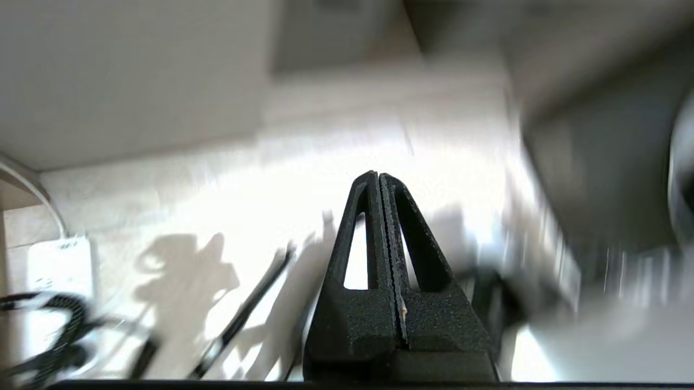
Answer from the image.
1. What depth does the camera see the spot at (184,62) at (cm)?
47 centimeters
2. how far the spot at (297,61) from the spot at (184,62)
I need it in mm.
301 millimeters
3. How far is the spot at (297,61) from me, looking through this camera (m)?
0.73 meters
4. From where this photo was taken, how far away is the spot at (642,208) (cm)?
75 centimeters
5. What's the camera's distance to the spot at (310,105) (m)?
0.87 meters
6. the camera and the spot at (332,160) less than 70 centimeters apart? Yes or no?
No
